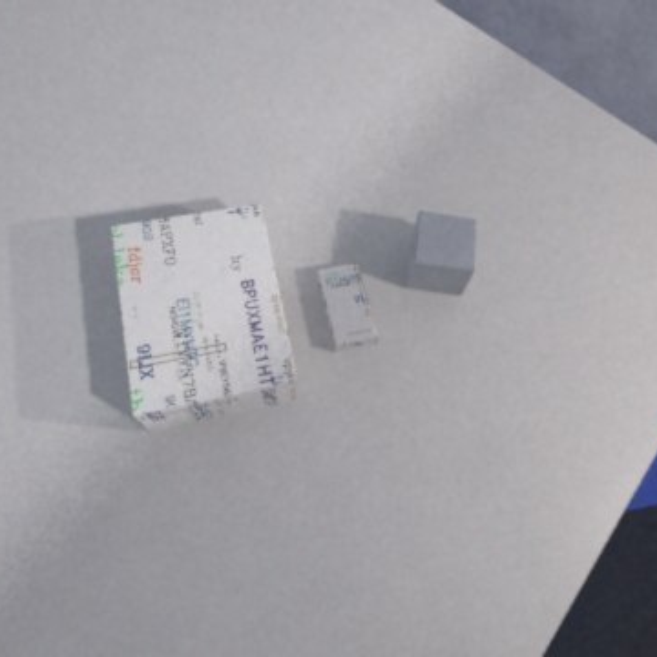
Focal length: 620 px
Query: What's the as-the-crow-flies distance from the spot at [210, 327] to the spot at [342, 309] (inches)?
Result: 3.9
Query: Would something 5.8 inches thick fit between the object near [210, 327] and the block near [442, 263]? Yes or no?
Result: No.
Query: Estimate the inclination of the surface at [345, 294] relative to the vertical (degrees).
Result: 90
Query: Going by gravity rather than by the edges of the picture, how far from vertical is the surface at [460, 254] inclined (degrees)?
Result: 90
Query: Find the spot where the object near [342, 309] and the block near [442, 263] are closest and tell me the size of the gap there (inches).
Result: 1.4
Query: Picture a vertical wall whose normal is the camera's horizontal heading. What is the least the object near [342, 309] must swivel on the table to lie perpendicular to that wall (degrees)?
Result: 16
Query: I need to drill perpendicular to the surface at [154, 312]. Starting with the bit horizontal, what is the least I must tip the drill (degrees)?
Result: 90
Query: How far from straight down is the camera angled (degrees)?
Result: 22
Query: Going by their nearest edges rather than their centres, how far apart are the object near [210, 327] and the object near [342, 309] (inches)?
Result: 1.3
